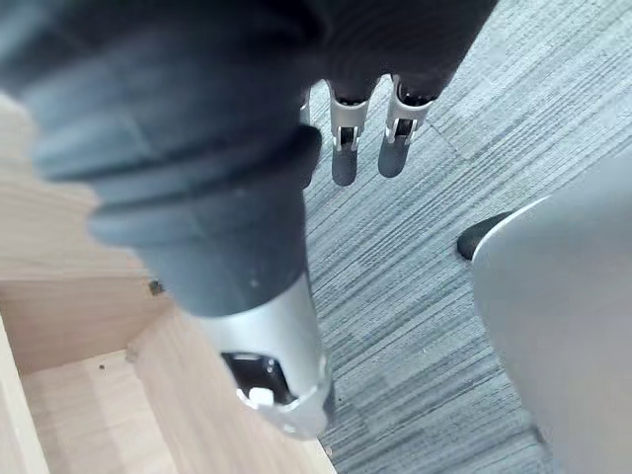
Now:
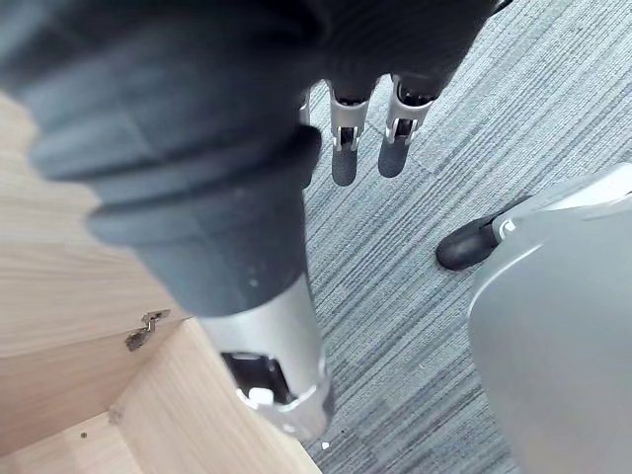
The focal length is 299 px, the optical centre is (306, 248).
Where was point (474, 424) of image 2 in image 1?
[469, 412]
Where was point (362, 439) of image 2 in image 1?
[358, 410]
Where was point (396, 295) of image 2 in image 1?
[410, 279]
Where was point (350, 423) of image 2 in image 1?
[348, 392]
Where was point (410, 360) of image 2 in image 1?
[414, 343]
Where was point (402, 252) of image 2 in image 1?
[423, 237]
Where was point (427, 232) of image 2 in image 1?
[452, 220]
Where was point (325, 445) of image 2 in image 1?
hidden
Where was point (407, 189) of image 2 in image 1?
[437, 175]
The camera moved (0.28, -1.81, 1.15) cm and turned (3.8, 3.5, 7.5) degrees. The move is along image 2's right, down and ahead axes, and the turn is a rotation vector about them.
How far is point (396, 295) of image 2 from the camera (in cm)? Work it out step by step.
In image 1: (410, 279)
Lens distortion: small
With the camera's turn undone = (410, 279) rotated by (-3.8, -3.5, -7.5) degrees = (395, 286)
Disparity in y = 286 - 295 = -9 px, too small to triangulate
Depth: about 58.9 cm
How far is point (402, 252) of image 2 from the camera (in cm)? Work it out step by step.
In image 1: (423, 237)
Lens distortion: small
With the camera's turn undone = (423, 237) rotated by (-3.8, -3.5, -7.5) degrees = (401, 243)
Disparity in y = 243 - 252 = -9 px, too small to triangulate
Depth: about 58.8 cm
